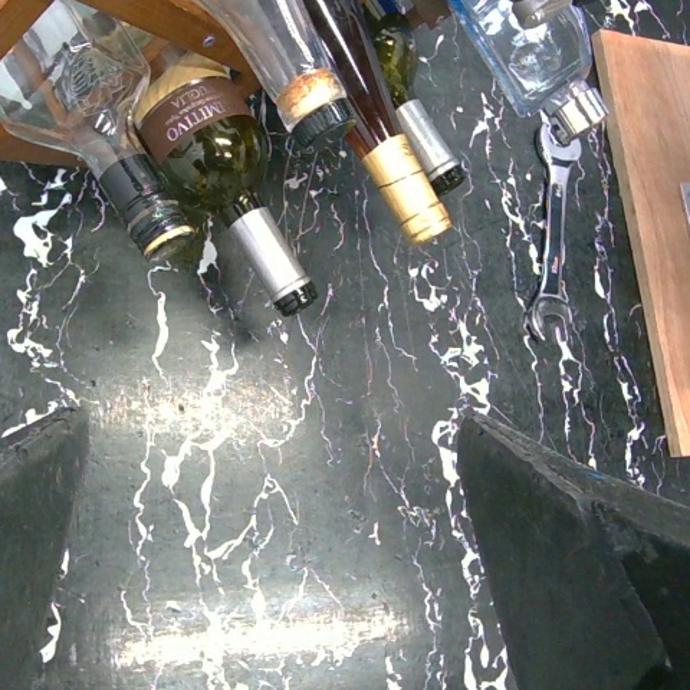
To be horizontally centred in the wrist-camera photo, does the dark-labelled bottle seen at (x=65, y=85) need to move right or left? right
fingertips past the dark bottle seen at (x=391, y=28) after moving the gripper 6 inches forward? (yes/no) no
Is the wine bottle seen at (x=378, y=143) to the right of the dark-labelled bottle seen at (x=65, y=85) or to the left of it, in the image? right
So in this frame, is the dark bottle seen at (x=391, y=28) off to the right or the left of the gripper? right
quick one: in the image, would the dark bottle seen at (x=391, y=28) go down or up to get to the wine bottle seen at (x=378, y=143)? down
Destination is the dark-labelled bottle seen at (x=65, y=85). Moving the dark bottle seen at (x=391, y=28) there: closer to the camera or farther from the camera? closer
